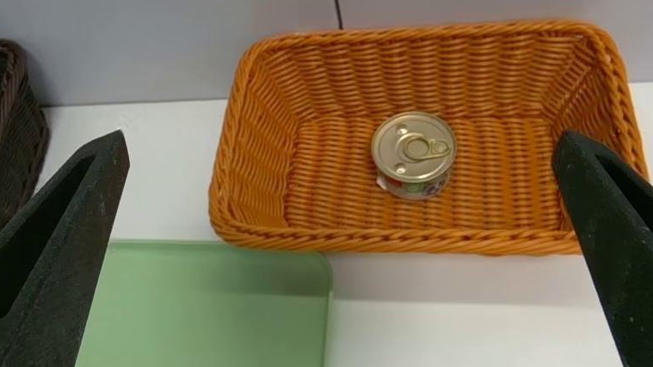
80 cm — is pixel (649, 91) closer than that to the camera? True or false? true
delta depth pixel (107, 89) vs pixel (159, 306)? ~11.2 cm
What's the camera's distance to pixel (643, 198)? ~10.1 cm
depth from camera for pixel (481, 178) ~47.2 cm
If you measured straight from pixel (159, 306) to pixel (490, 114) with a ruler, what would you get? ~32.9 cm
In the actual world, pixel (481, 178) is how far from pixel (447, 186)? ~2.9 cm
